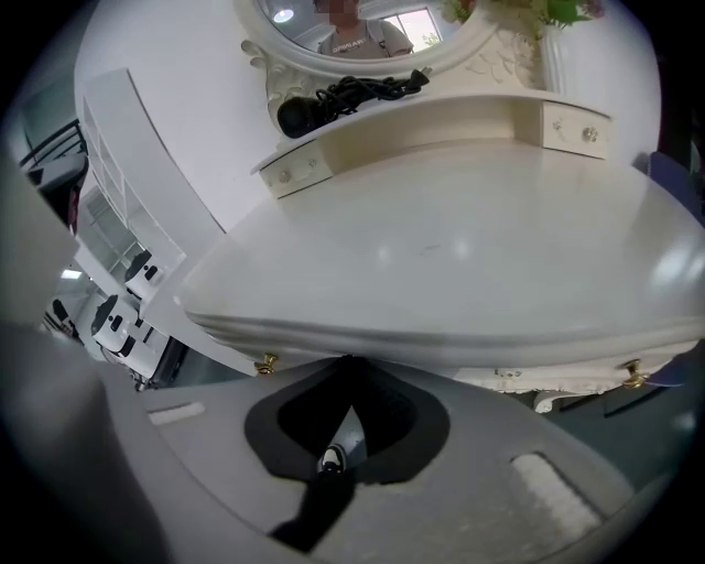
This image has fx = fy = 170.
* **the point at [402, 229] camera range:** 11.8 cm
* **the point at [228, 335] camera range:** 12.9 cm
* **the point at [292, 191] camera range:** 32.5 cm
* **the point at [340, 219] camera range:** 14.9 cm
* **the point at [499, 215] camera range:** 10.0 cm
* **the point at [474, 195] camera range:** 11.8 cm
